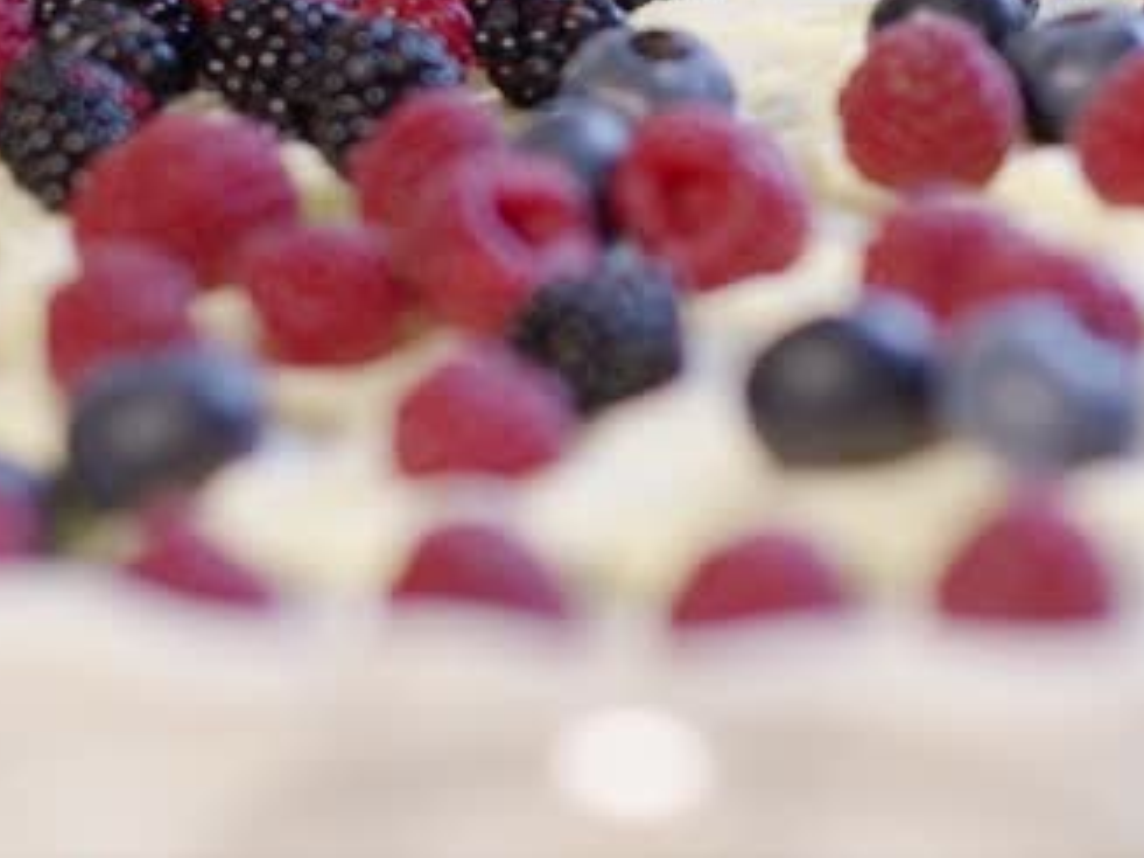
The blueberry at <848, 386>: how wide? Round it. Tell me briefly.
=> I'd say 2 cm.
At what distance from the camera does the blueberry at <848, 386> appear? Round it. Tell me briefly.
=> I'd say 40 cm.
